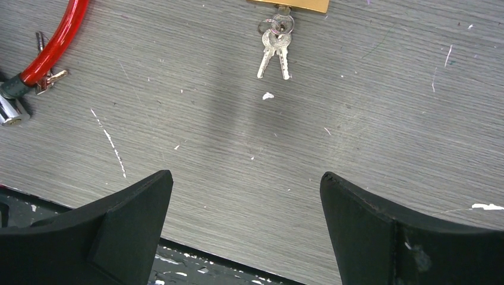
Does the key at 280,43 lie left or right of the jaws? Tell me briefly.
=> The side of the gripper that the key at 280,43 is on is the right.
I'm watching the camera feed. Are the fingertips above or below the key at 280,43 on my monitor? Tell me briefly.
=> The fingertips appear below the key at 280,43 in the shot.
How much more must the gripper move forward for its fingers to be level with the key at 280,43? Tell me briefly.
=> The axial distance from the jaws to the key at 280,43 is 0.129 m.
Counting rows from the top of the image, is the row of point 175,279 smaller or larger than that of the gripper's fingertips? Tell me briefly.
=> The row number is larger for point 175,279.
